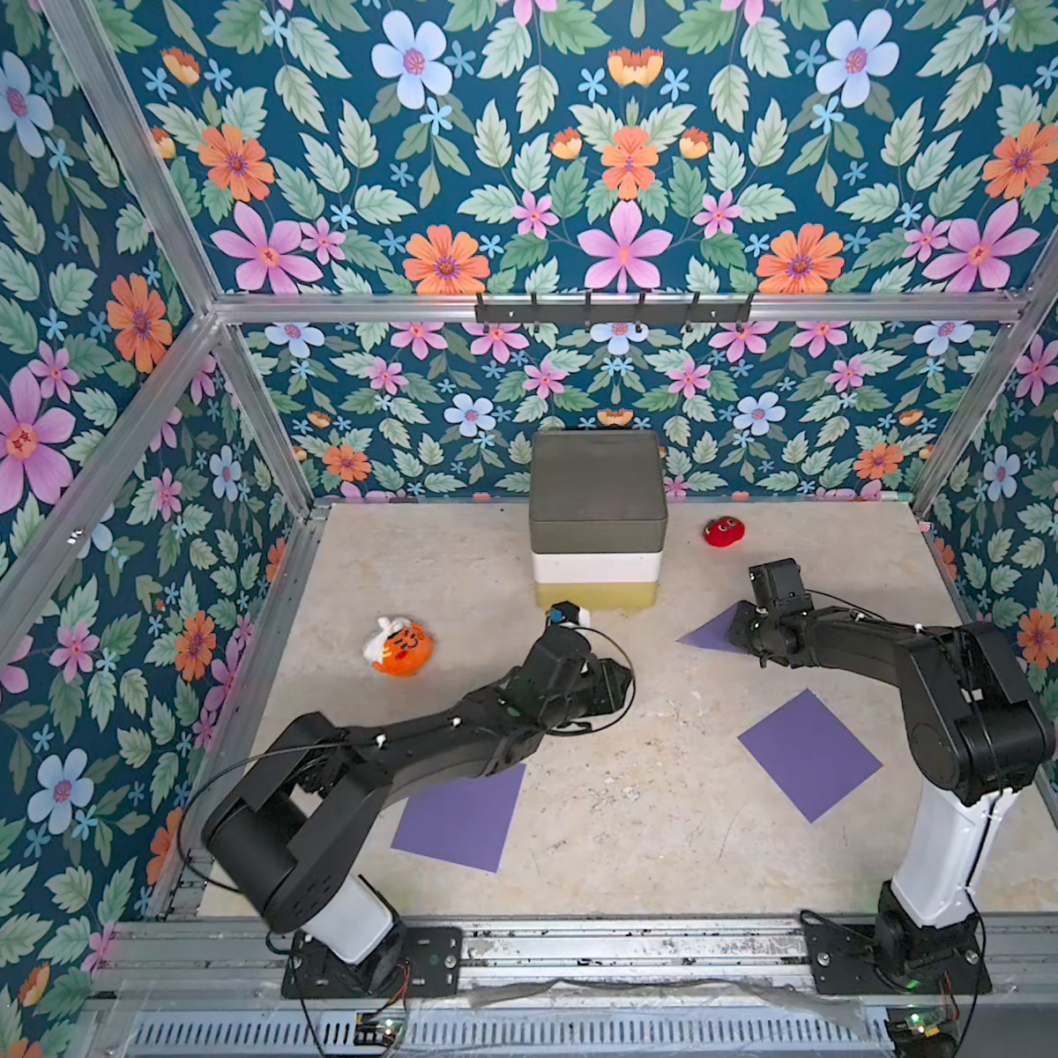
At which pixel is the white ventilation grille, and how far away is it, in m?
(660, 1033), 0.713 m
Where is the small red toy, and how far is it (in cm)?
(722, 532), 113.8 cm
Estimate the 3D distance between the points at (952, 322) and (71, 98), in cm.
117.4
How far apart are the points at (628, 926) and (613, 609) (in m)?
0.462
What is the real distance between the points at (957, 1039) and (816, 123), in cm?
105.0
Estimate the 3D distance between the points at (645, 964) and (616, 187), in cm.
96.4
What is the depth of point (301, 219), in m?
0.863
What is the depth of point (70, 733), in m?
0.727
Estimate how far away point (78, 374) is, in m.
0.728
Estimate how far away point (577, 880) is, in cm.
81.3
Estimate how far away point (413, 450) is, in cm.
117.6
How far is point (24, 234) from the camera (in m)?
0.659
